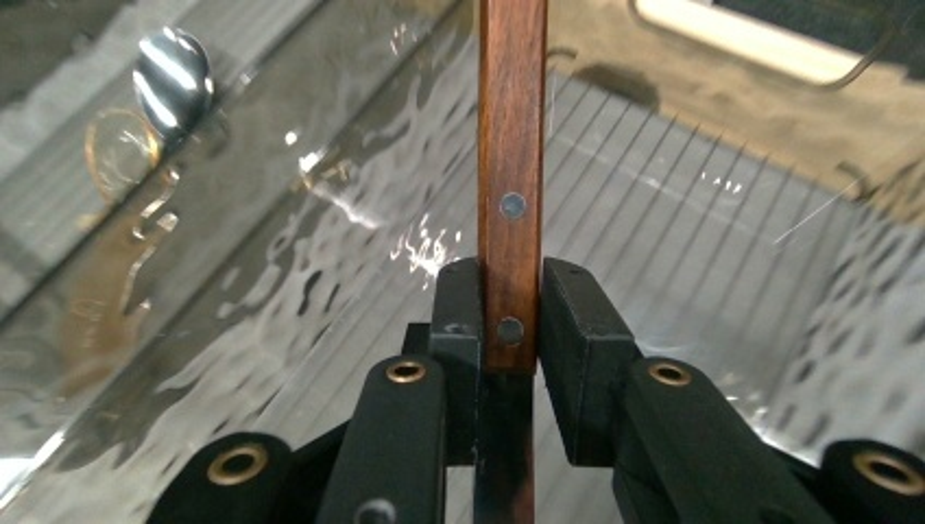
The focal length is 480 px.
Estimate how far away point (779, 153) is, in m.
0.194
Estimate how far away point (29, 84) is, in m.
0.247
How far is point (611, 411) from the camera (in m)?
0.073
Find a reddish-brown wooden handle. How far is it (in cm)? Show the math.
Pixel: (511, 136)
Endpoints: (479, 185), (543, 187)
Apparent size = √((543 - 479)² + (187 - 185)²) = 64 px
Physical size ≈ 1.2 cm
Depth = focal length · physical size / apparent size = 480 · 1.2 / 64 = 9.0 cm
